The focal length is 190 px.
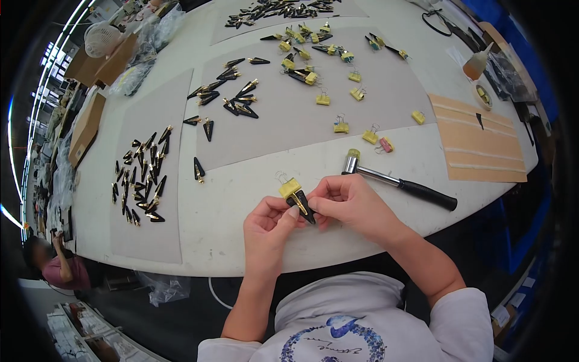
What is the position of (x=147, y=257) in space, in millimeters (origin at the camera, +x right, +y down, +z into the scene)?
(-324, 178, 326)

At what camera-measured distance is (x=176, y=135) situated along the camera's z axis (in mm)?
394

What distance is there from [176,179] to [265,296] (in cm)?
30.2

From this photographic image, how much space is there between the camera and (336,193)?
0.856 feet

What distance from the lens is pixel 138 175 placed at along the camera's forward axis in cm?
39.4

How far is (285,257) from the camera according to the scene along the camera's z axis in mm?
284

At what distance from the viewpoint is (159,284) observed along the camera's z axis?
16.46 inches

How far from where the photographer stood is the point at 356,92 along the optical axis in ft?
1.069

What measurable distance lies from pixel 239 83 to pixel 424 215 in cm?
48.0

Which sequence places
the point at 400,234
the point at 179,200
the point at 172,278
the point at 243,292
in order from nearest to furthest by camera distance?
the point at 400,234 → the point at 243,292 → the point at 179,200 → the point at 172,278

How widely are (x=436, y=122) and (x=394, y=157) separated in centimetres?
15.8

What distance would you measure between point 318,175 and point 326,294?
0.809 feet

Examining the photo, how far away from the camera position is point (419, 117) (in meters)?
0.289

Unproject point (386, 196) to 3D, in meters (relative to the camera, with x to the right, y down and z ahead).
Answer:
(0.172, 0.024, 0.280)

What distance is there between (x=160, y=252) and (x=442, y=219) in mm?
586

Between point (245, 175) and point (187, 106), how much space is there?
0.272 m

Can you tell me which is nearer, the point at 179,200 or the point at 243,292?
the point at 243,292

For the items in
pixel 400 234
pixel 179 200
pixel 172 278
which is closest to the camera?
pixel 400 234

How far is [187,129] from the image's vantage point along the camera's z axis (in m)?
0.390

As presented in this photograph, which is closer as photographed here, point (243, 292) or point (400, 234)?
point (400, 234)

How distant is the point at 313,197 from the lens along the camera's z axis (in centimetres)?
24.3

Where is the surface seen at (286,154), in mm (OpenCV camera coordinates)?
(2, -50, 330)
